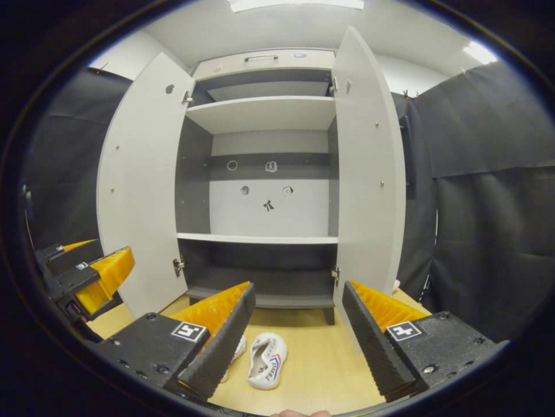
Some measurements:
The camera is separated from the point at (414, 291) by 88.6 centimetres.
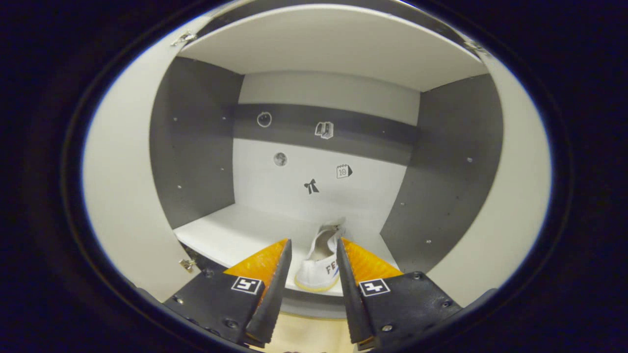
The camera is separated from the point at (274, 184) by 44.9 centimetres.
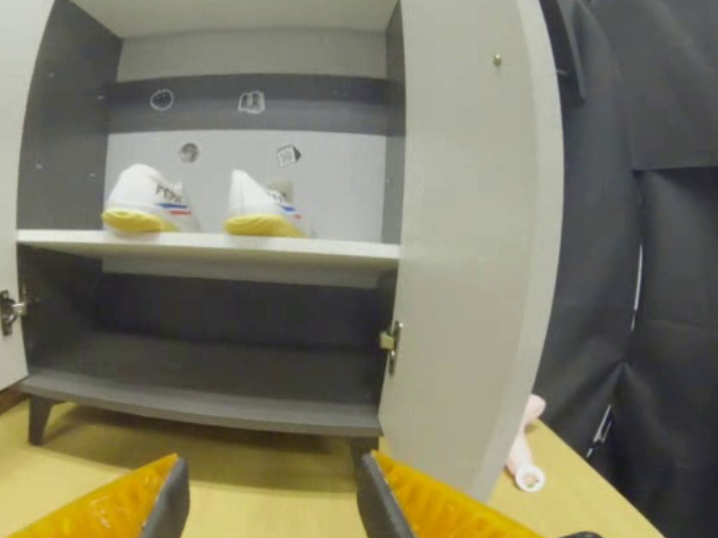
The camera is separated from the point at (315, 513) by 40.8 centimetres.
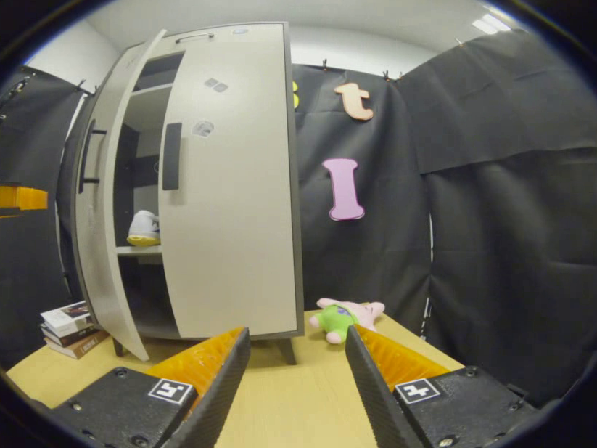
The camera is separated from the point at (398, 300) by 103.3 centimetres.
